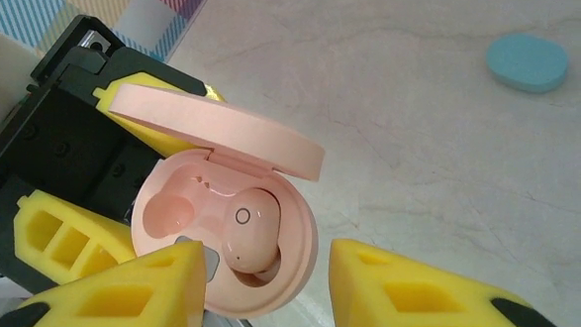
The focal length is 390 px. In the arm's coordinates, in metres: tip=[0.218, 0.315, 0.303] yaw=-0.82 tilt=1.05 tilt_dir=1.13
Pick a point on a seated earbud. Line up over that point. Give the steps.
Seated earbud: pixel (250, 237)
Going straight down, the gripper lands at: (280, 262)
Error right in the picture ~ -0.005 m
Error up in the picture ~ 0.006 m
Picture right, in the arm's axes = (cos(yaw), sin(yaw)) = (cos(-0.82), sin(-0.82)) = (0.682, -0.731)
Picture up, in the arm's axes = (-sin(yaw), cos(yaw)) = (0.731, 0.682)
Move = error right * picture right + error up * picture up = -0.005 * (0.682, -0.731) + 0.006 * (0.731, 0.682) = (0.001, 0.008) m
New position = tip + move = (0.218, 0.315) + (0.001, 0.008) = (0.219, 0.323) m
Distance to move = sqrt(0.001**2 + 0.008**2) = 0.008 m
Lined up before the move (within 0.02 m)? 0.008 < 0.02, so yes
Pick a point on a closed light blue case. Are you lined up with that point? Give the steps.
Closed light blue case: pixel (527, 62)
Going straight down, the gripper lands at: (280, 262)
Error right in the picture ~ 0.092 m
Error up in the picture ~ 0.172 m
Picture right, in the arm's axes = (cos(yaw), sin(yaw)) = (cos(-0.82), sin(-0.82)) = (0.682, -0.731)
Picture up, in the arm's axes = (-sin(yaw), cos(yaw)) = (0.731, 0.682)
Move = error right * picture right + error up * picture up = 0.092 * (0.682, -0.731) + 0.172 * (0.731, 0.682) = (0.188, 0.050) m
New position = tip + move = (0.218, 0.315) + (0.188, 0.050) = (0.406, 0.365) m
Distance to move = sqrt(0.188**2 + 0.050**2) = 0.195 m
Lined up (within 0.02 m)? 0.195 >= 0.02, so no
